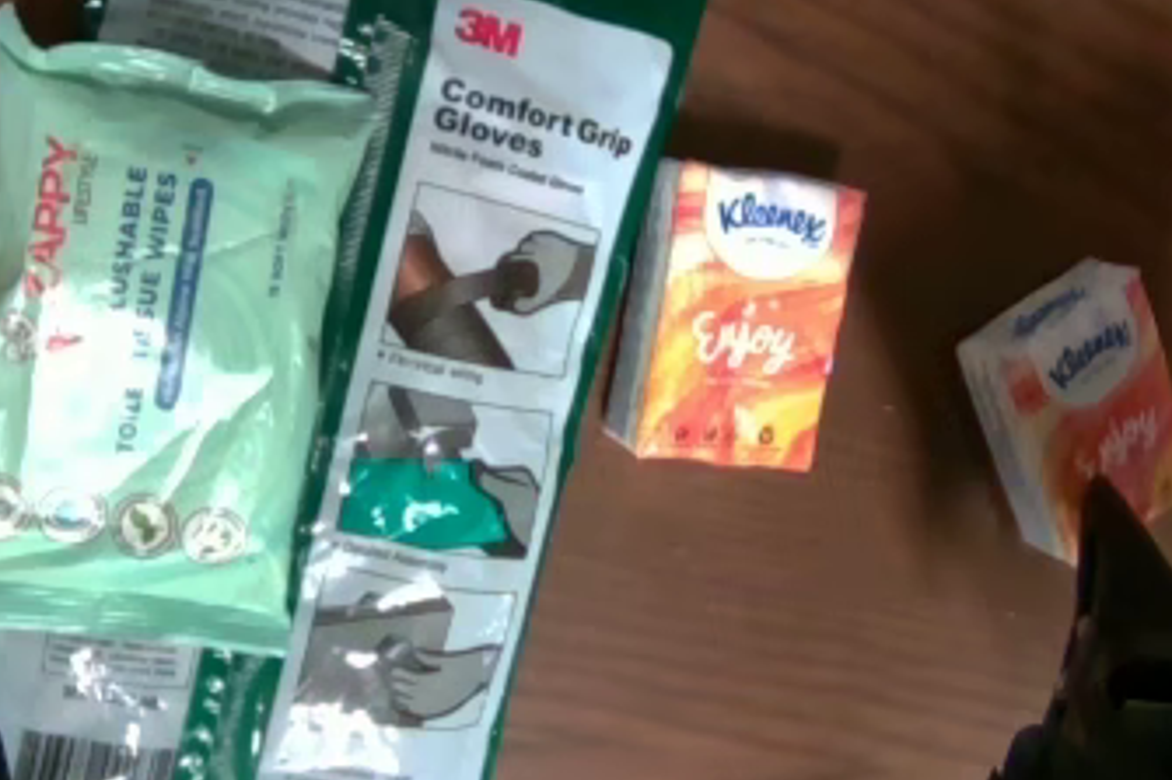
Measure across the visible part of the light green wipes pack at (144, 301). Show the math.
True size ≈ 12.5 cm
Endpoints: (87, 632), (187, 60)
Apparent size = √((187 − 87)² + (632 − 60)²) = 581 px
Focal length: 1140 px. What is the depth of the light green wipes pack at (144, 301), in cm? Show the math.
Depth = focal length × true size / apparent size = 1140 × 12.5 / 581 = 24.5 cm
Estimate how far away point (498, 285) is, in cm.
26.9
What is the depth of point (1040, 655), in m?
0.369
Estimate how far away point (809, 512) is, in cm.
33.1
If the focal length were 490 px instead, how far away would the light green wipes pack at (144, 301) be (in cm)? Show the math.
Depth = focal length × true size / apparent size = 490 × 12.5 / 581 = 10.5 cm
